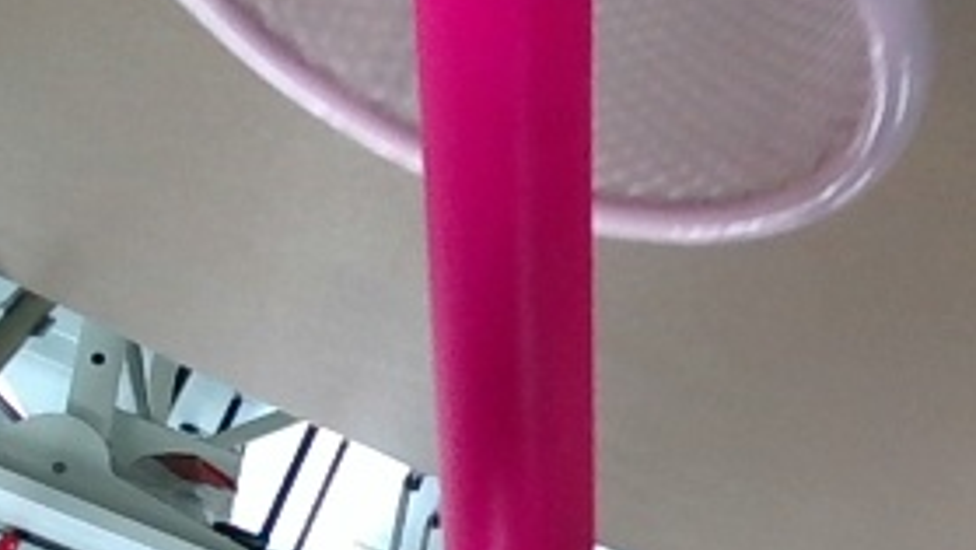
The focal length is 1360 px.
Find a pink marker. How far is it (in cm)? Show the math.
Pixel: (512, 485)
Edges: (449, 521), (596, 517)
Size in the image = sqrt((596 - 449)^2 + (521 - 517)^2) = 147 px
Actual size: about 1.4 cm
Depth = focal length * actual size / size in the image = 1360 * 1.4 / 147 = 13.0 cm
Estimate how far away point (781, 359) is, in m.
0.431
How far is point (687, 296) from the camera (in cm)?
41.2
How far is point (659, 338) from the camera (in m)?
0.451
